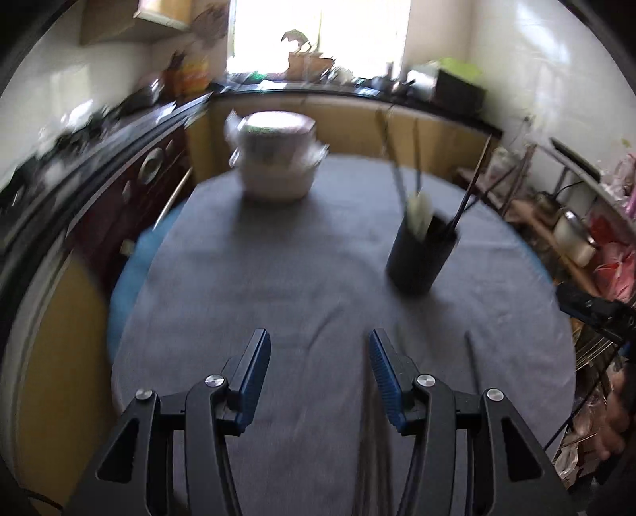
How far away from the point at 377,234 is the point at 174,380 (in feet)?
1.236

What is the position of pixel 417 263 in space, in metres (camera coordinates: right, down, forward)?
(0.124, -0.012, 0.284)

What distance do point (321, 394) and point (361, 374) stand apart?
50mm

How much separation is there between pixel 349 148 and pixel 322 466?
1235 millimetres

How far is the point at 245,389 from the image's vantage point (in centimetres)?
7.5

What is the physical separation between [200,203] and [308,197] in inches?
8.83

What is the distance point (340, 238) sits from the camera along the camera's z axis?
399mm

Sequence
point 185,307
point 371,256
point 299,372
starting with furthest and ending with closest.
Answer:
point 371,256 > point 185,307 > point 299,372

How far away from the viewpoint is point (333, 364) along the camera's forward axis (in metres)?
0.253

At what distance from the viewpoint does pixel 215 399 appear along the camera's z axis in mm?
70

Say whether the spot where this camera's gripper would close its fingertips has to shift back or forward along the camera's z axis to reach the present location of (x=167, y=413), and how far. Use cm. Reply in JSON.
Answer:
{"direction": "back", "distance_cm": 6.9}

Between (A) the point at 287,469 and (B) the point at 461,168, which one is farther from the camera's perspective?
(B) the point at 461,168

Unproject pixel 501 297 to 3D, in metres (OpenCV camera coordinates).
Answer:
(0.320, 0.043, 0.337)

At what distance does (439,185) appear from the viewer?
0.613 m

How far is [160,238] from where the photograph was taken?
1.175ft

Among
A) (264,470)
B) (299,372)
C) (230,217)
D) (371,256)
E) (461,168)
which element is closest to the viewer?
(264,470)

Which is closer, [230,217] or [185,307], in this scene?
[185,307]

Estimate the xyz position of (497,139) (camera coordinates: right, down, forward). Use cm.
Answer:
(116.6, -86.6, 107.8)

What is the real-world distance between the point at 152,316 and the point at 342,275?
0.268 m

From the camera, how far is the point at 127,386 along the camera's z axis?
7.64 inches

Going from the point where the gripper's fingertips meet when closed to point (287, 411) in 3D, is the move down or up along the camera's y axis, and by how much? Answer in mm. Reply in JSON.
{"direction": "down", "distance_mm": 103}

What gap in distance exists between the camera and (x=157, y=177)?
443mm

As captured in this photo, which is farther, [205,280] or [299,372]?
[205,280]

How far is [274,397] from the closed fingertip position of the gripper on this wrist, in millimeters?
136

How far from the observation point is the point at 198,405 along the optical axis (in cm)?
6.3

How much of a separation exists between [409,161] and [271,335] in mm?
1281

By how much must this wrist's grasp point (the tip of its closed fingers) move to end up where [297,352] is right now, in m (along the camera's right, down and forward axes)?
(-0.022, 0.053, 0.129)
